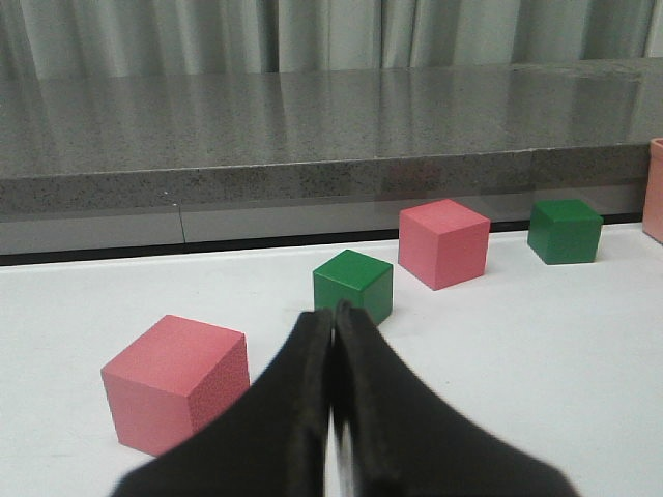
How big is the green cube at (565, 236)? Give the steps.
Actual size ≈ 6.4 cm
Endpoints: (565, 200), (565, 263)
Size in the image = 263 - 200 = 63 px
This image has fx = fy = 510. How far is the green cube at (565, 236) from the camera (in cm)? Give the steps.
Distance from the camera = focal length × actual size / size in the image = 510 × 6.4 / 63 = 51.8 cm
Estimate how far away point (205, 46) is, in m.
1.031
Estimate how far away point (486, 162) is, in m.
0.524
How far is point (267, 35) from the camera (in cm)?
101.8
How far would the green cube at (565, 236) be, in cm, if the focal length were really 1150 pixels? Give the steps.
Distance from the camera = focal length × actual size / size in the image = 1150 × 6.4 / 63 = 116.8 cm
